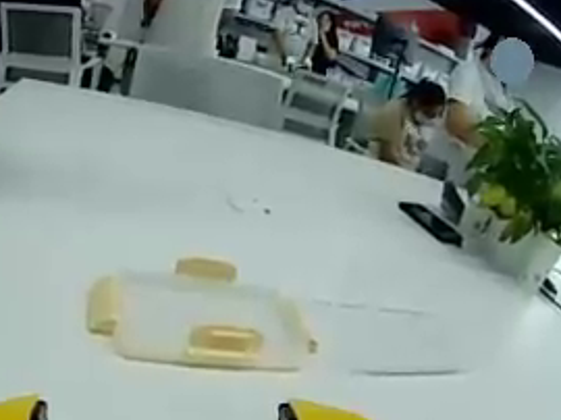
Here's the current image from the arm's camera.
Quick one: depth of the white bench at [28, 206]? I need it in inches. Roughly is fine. 17
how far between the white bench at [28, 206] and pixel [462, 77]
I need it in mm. 1730
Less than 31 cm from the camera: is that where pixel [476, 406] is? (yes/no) No.
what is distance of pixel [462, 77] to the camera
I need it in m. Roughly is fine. 1.69
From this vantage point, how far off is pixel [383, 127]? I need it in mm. 2740
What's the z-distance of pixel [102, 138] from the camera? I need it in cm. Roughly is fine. 74
